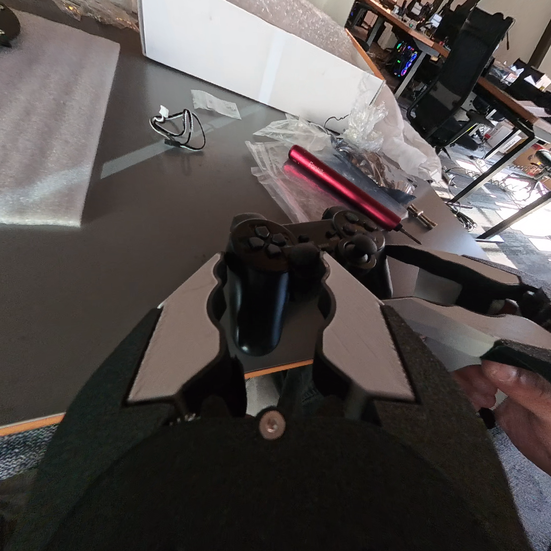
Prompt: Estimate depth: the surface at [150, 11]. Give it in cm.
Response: About 27.5 cm

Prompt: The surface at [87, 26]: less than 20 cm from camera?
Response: No

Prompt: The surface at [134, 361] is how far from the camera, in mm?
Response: About 69 mm

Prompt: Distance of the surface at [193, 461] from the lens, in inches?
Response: About 1.8 in

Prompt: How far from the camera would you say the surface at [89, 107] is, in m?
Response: About 0.222 m

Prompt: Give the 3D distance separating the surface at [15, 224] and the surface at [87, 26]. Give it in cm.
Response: About 34.5 cm

